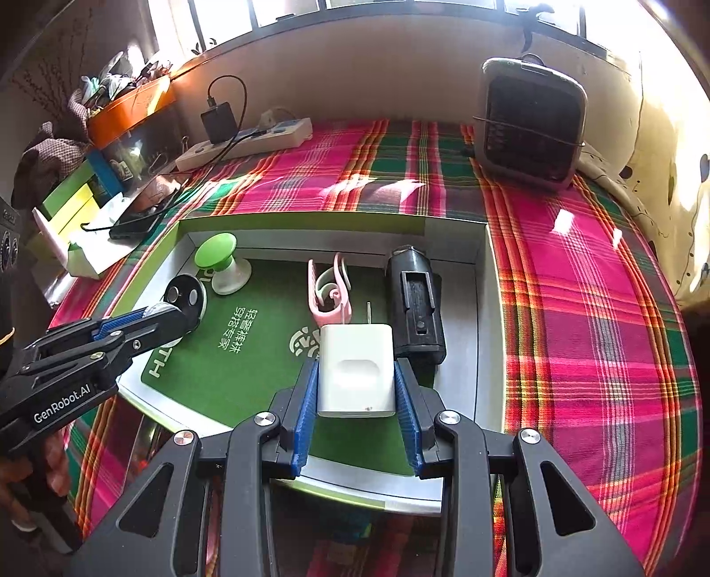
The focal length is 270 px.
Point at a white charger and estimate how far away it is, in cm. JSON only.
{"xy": [356, 365], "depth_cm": 11.3}
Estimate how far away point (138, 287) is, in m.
0.17
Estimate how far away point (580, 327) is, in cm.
13.2
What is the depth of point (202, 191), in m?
0.31
